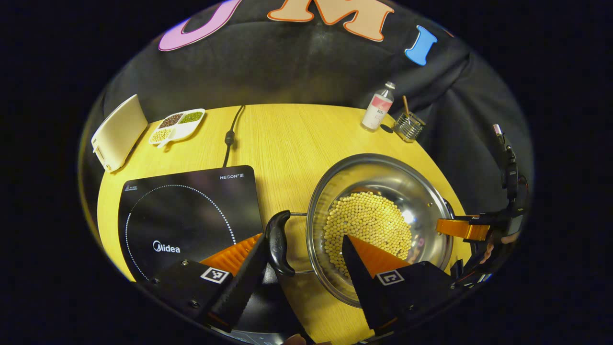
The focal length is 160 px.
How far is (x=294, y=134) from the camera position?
346mm

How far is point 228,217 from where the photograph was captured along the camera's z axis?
150mm

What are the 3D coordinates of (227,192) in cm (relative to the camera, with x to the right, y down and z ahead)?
(-9.8, 2.3, 17.0)

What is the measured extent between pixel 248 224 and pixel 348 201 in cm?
15.0

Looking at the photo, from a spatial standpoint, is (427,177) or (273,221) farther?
(427,177)

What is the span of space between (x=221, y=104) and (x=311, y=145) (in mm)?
331

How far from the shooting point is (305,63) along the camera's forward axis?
1.083 feet

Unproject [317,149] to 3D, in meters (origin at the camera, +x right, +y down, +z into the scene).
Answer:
(0.022, -0.064, 0.324)

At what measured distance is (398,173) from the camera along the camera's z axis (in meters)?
0.230

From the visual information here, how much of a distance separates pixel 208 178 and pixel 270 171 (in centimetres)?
11.3

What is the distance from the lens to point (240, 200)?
0.168 meters

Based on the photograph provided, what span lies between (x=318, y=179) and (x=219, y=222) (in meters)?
0.183

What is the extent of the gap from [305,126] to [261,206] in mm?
261

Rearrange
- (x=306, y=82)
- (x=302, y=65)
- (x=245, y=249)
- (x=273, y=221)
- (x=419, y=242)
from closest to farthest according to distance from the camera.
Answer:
(x=245, y=249) → (x=273, y=221) → (x=419, y=242) → (x=302, y=65) → (x=306, y=82)

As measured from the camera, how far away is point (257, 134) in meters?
0.323

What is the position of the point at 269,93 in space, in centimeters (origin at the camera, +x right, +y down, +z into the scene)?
(-11.7, -29.2, 40.5)

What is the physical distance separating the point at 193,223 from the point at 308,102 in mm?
511

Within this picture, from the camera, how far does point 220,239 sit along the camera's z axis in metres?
0.131

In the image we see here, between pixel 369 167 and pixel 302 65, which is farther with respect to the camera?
pixel 302 65

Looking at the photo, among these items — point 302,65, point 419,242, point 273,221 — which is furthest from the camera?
point 302,65

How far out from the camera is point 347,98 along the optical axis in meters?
0.492

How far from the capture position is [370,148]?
1.211 feet

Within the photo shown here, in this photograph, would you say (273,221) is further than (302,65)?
No
